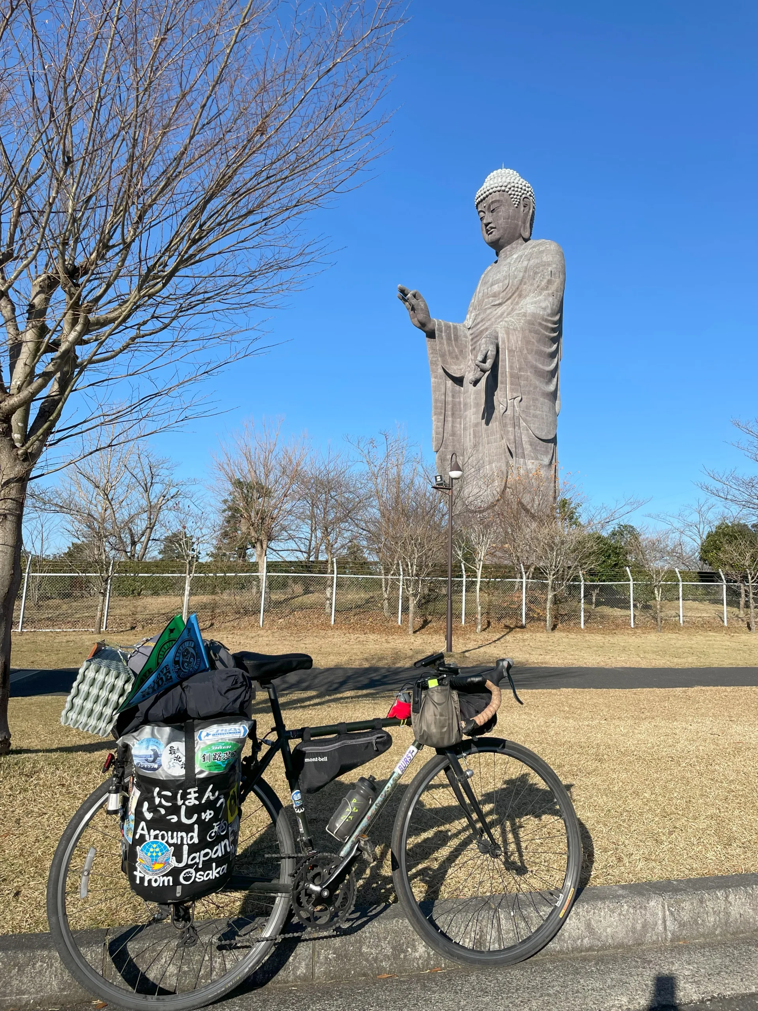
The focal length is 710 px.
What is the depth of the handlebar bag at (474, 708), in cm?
263.7
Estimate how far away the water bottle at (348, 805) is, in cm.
251.6
